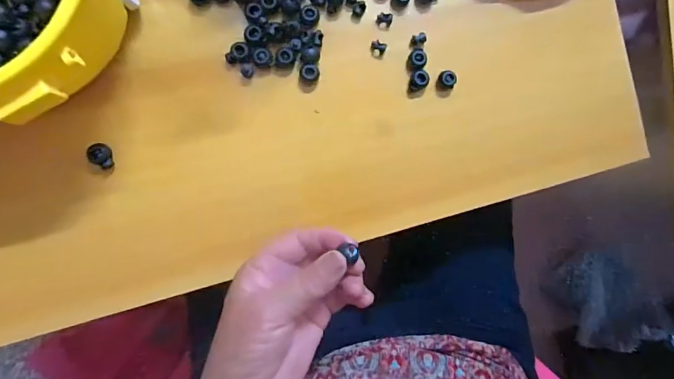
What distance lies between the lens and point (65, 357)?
651mm

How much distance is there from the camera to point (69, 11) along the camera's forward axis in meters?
0.252

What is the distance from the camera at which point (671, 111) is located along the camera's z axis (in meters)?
0.393

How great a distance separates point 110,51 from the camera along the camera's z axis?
32.3cm

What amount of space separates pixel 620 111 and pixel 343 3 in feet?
0.871

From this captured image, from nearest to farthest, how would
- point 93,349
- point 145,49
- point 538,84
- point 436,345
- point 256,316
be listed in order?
point 256,316, point 145,49, point 538,84, point 436,345, point 93,349

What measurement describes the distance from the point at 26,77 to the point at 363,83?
0.714 feet

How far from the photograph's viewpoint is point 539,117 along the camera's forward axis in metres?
0.383

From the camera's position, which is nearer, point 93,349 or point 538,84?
point 538,84

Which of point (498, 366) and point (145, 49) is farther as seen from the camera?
point (498, 366)

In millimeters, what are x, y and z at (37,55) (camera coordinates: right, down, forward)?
(-155, -71, 252)

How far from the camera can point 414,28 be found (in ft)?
1.202

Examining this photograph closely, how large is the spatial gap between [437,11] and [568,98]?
0.144 meters

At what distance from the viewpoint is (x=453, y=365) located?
1.347 feet

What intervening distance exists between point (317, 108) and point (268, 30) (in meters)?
0.070

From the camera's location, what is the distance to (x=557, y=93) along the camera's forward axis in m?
0.383

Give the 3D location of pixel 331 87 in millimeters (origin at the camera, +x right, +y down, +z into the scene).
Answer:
(-3, -84, 364)

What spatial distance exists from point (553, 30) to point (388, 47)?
152 millimetres

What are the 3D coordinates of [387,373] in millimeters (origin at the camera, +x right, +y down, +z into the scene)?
(47, 163, 399)

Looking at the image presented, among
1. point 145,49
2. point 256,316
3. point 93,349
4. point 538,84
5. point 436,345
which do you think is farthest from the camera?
point 93,349

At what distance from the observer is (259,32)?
347 mm

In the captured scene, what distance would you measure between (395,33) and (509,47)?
10.3 centimetres

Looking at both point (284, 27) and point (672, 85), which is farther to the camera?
point (672, 85)
